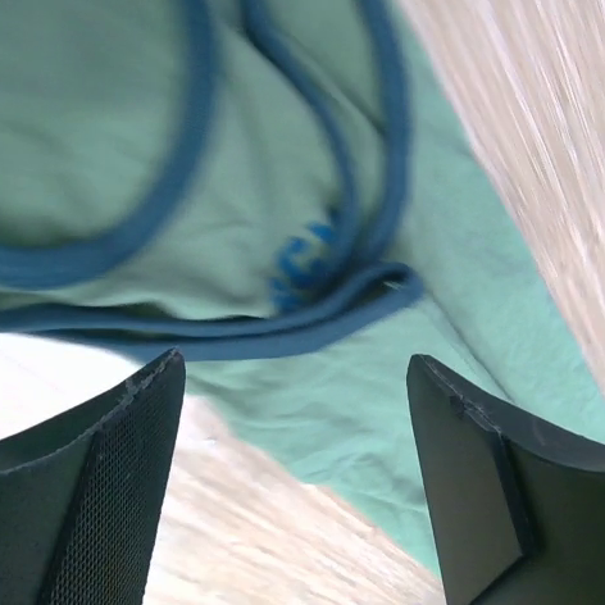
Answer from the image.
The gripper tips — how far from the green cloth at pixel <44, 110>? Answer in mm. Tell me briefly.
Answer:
About 146 mm straight-line.
